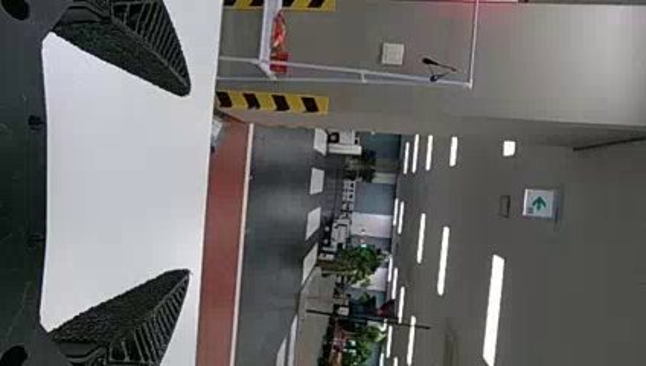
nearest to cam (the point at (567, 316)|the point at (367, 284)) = the point at (567, 316)
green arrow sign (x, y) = (538, 203)
